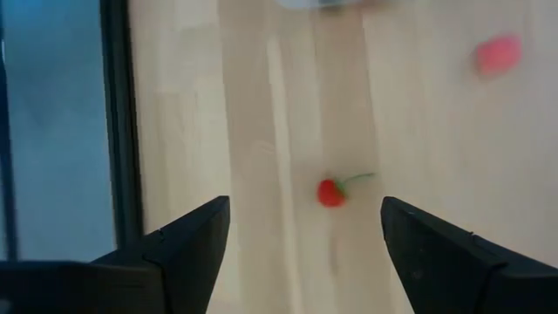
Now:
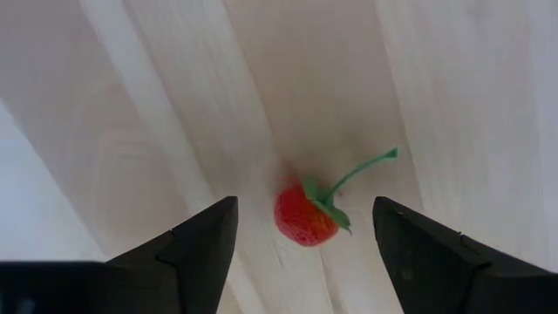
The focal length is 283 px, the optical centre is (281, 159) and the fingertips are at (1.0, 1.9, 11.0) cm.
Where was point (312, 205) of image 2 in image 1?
[336, 188]
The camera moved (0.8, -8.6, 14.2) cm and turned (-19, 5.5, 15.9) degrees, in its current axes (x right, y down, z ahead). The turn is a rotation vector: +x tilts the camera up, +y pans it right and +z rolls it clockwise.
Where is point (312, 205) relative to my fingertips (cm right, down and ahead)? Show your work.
Same point in image 1: (336, 188)
Lens distortion: small
With the camera's turn undone = (336, 188) rotated by (19, -5.5, -15.9) degrees = (302, 81)
Shift in y = 81 - 205 = -124 px
Pixels from centre = 81 - 159 = -78 px
Depth = (focal length * move down - pixels from centre * move ahead) / shift = (283 * (-8.6) - (-78) * 14.2) / (-124) = (-2433.8 - (-1107.6)) / (-124) = -1326.2 / (-124) = 10.7 cm
Right of the camera = (x - centre x) * depth / focal length = (312 - 281) * 10.7 / 283 = 1.2 cm
Down from the camera = (y - centre y) * depth / focal length = (205 - 159) * 10.7 / 283 = 1.7 cm
From the fingertips = (right, down, depth) - fingertips = (1.2, 1.7, 10.7) - (1.0, 1.9, 11.0) = (0.2, -0.2, -0.3) cm
Would the fingertips close on that exact spot? yes
